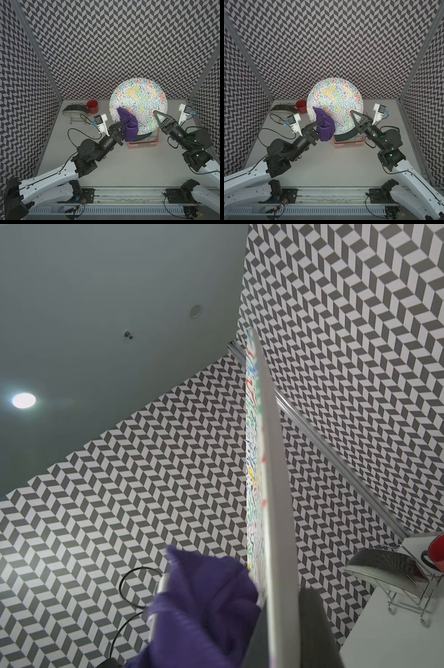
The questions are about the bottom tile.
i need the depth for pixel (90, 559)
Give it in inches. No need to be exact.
29 inches.

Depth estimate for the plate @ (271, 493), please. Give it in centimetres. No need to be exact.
7 centimetres.

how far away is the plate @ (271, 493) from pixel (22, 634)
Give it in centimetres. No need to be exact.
87 centimetres.

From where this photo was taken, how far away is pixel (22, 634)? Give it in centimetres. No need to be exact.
68 centimetres.

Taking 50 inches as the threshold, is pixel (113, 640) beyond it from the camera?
No.

